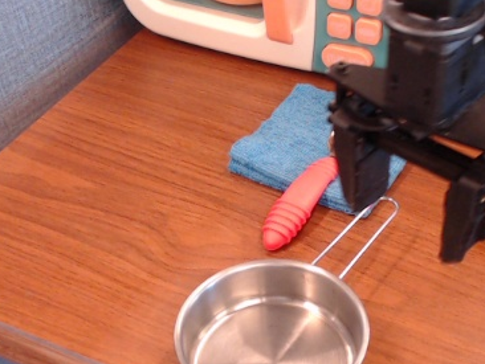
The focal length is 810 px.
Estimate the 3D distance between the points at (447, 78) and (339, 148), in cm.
7.3
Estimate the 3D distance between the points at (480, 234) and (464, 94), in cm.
7.2
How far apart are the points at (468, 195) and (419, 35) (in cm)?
7.0
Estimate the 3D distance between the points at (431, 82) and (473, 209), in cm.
5.5
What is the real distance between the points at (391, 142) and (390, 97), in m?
0.029
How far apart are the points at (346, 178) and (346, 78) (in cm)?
4.8
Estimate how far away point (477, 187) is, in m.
0.322
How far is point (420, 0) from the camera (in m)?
0.293
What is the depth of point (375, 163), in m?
0.379
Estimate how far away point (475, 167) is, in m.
0.328
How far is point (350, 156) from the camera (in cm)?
36.5
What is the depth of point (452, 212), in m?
0.339
